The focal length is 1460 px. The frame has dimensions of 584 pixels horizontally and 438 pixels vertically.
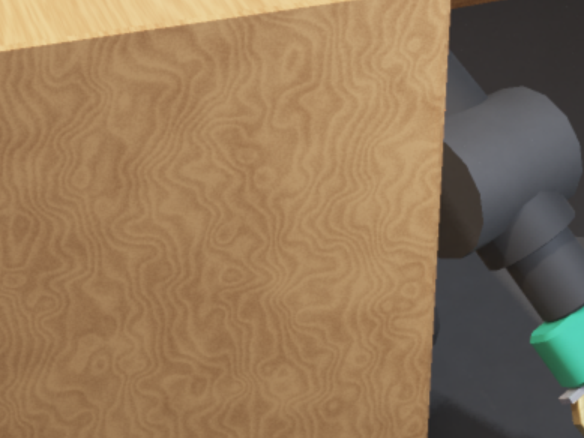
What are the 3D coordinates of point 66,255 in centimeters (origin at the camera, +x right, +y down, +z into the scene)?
(-11.8, 1.9, 76.0)

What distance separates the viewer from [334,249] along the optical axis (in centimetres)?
81.4

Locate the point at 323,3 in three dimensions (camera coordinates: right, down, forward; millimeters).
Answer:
(16, -108, 735)

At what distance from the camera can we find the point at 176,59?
2.371 feet

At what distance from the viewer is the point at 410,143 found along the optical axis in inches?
31.26

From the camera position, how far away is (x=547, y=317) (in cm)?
119.6

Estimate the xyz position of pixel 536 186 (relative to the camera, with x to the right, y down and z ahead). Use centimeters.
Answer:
(19.2, -2.6, 116.5)

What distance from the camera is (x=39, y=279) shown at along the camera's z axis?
762 mm

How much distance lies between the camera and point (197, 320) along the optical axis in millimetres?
809

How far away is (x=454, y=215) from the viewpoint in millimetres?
1155

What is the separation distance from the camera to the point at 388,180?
802 mm

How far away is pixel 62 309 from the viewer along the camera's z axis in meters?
0.776
